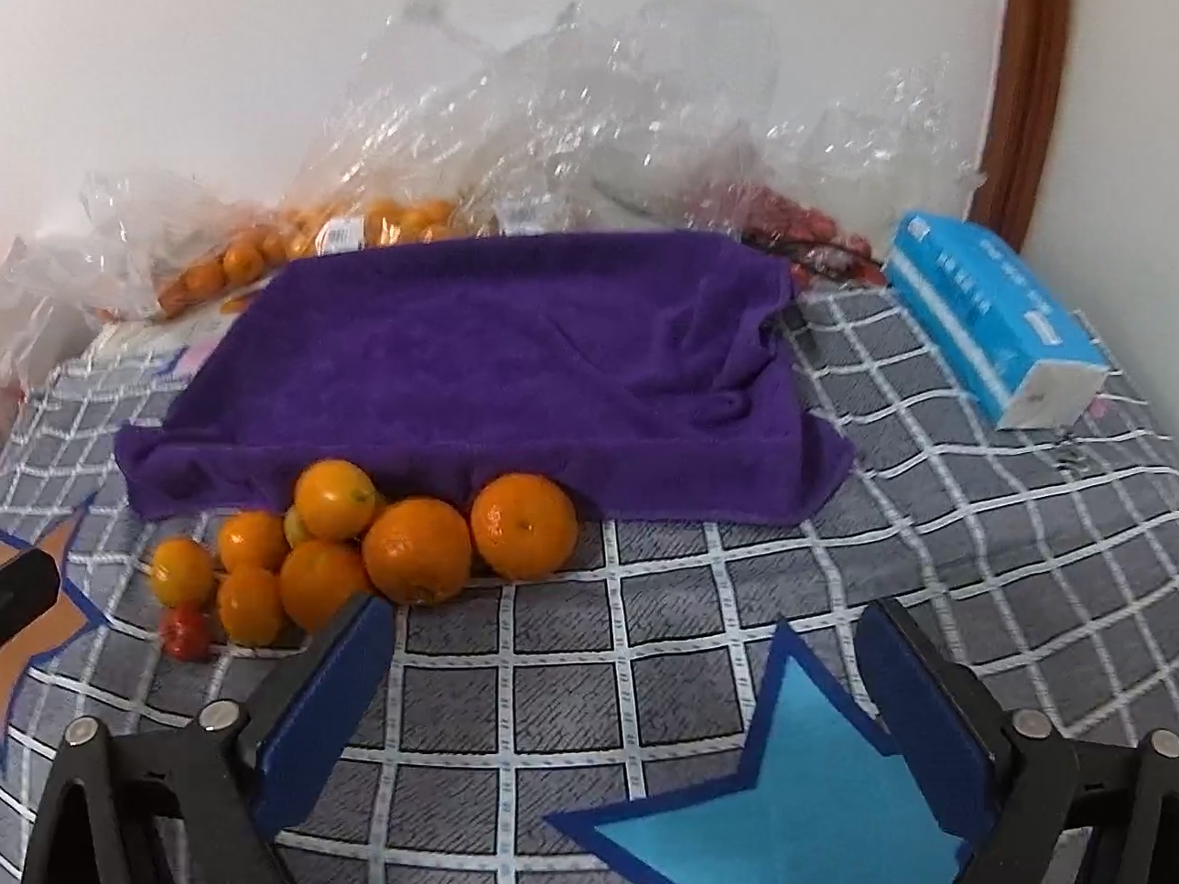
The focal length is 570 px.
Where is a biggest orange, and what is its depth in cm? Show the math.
Location: (524, 523)
Opposite edges: (470, 527), (579, 527)
Apparent size = 579 - 470 = 109 px
Actual size ≈ 4.2 cm
Distance = focal length * actual size / apparent size = 570 * 4.2 / 109 = 22.0 cm
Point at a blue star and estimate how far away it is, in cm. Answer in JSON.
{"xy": [796, 825], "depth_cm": 14.5}
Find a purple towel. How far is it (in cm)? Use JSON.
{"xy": [503, 368], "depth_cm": 30.9}
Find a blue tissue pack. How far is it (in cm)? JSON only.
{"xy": [993, 318], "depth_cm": 26.1}
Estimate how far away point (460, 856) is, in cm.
13.6
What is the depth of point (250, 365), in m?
0.298
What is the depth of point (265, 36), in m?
0.343
